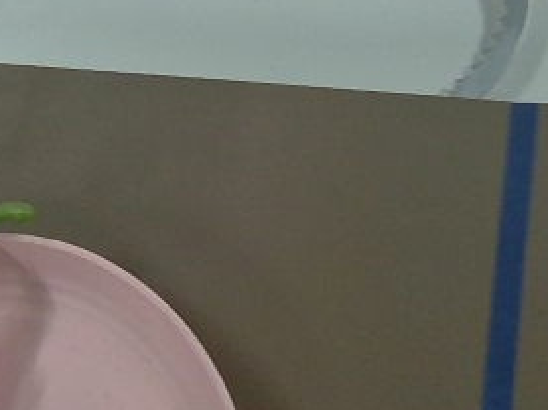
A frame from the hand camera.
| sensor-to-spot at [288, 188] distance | 341 mm. |
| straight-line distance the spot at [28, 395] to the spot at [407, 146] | 166 mm. |
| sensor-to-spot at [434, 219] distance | 332 mm. |
